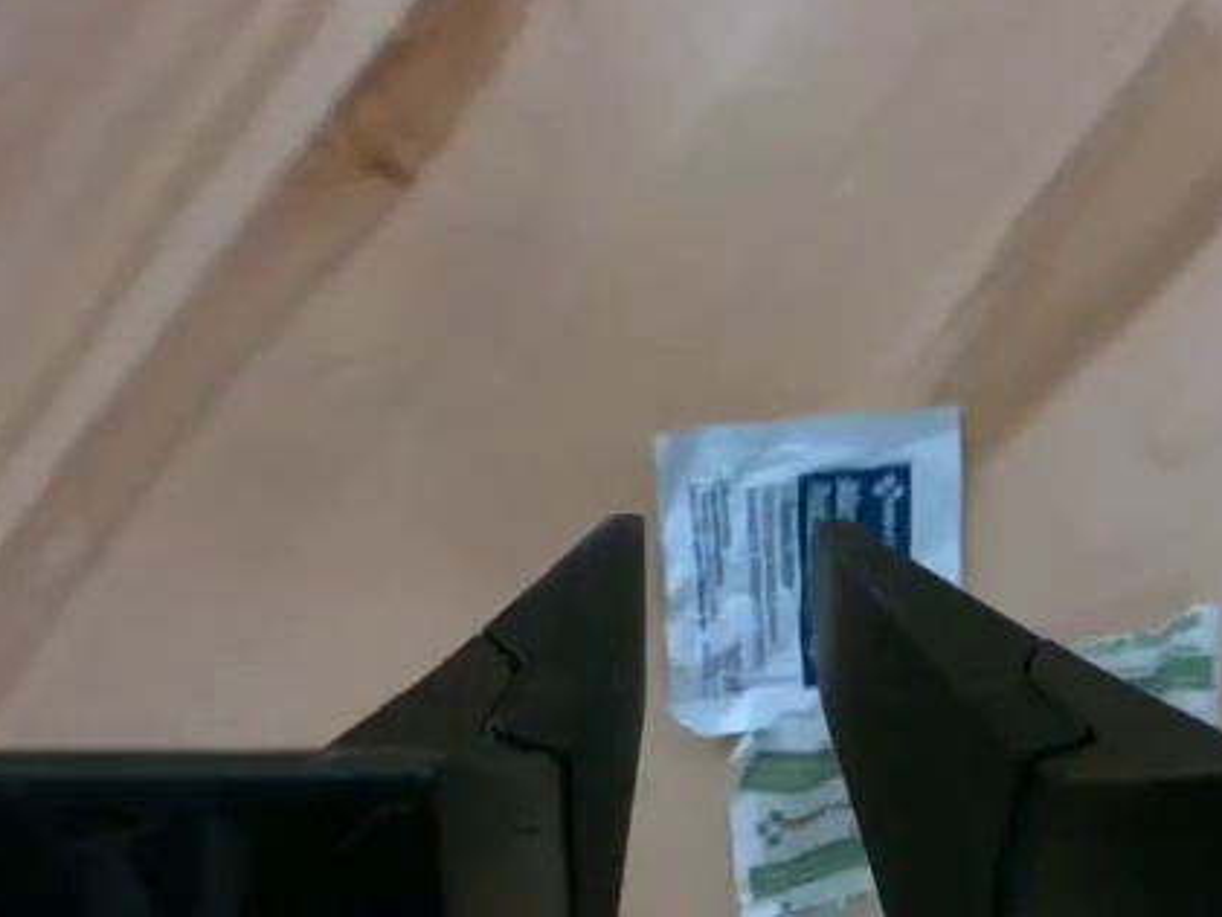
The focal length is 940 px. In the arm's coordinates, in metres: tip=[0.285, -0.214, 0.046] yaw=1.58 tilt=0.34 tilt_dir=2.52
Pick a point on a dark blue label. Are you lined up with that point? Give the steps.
Dark blue label: at (860, 497)
Going straight down, the gripper lands at: (651, 506)
Error right in the picture ≈ 0.035 m
Error up in the picture ≈ 0.000 m
Picture right, in the arm's axes = (cos(yaw), sin(yaw)) = (cos(1.58), sin(1.58)) = (-0.009, 1.000)
Picture up, in the arm's axes = (-sin(yaw), cos(yaw)) = (-1.000, -0.009)
Move = error right × picture right + error up × picture up = 0.035 × (-0.009, 1.000) + 0.000 × (-1.000, -0.009) = (0.000, 0.035) m
Goal = tip + move = (0.285, -0.214) + (0.000, 0.035) = (0.285, -0.179) m
Length of the move = √(0.000² + 0.035²) = 0.035 m
Lined up (within 0.02 m)? 0.035 ≥ 0.02, so no
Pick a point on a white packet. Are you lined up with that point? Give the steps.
White packet: at (759, 480)
Going straight down, the gripper lands at: (651, 506)
Error right in the picture ≈ 0.017 m
Error up in the picture ≈ 0.004 m
Picture right, in the arm's axes = (cos(yaw), sin(yaw)) = (cos(1.58), sin(1.58)) = (-0.009, 1.000)
Picture up, in the arm's axes = (-sin(yaw), cos(yaw)) = (-1.000, -0.009)
Move = error right × picture right + error up × picture up = 0.017 × (-0.009, 1.000) + 0.004 × (-1.000, -0.009) = (-0.004, 0.017) m
Goal = tip + move = (0.285, -0.214) + (-0.004, 0.017) = (0.281, -0.197) m
Length of the move = √((-0.004)² + 0.017²) = 0.017 m
Lined up (within 0.02 m)? 0.017 < 0.02, so yes
